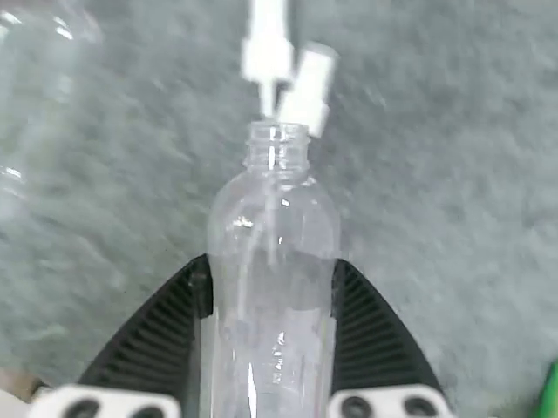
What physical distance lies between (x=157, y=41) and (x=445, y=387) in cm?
27.5

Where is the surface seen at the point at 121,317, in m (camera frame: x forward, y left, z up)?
(0.222, 0.093, -0.061)

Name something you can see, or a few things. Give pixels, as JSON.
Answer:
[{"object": "clear bottle", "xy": [272, 218]}]

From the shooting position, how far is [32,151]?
196 millimetres

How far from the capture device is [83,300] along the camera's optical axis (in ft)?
0.711

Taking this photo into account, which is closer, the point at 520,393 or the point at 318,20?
the point at 318,20

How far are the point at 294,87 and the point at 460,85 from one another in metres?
0.092

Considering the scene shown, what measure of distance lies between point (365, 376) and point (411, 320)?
7.07 inches

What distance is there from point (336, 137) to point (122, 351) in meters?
0.158

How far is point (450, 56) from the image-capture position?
212mm

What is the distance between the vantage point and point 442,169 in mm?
228

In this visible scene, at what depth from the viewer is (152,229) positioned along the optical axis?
0.213m

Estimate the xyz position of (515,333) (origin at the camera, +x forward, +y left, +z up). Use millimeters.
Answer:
(264, -153, -83)

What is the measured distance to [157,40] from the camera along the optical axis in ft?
0.629

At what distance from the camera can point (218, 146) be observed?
20.7cm

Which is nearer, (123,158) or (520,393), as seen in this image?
(123,158)

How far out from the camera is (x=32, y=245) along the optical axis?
20.6cm
